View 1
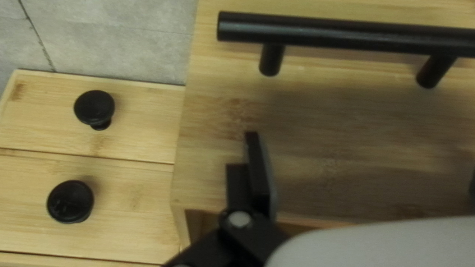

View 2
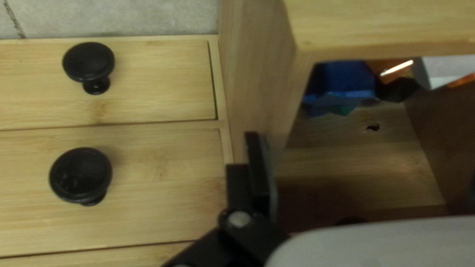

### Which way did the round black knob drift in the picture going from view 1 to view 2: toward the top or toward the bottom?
Toward the bottom

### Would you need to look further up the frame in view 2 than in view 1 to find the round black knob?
No

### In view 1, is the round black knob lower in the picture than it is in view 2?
No

